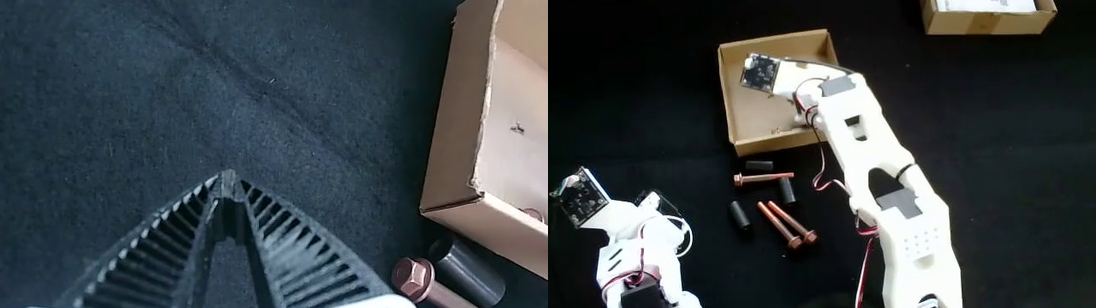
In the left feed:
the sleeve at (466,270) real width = 0.7 in
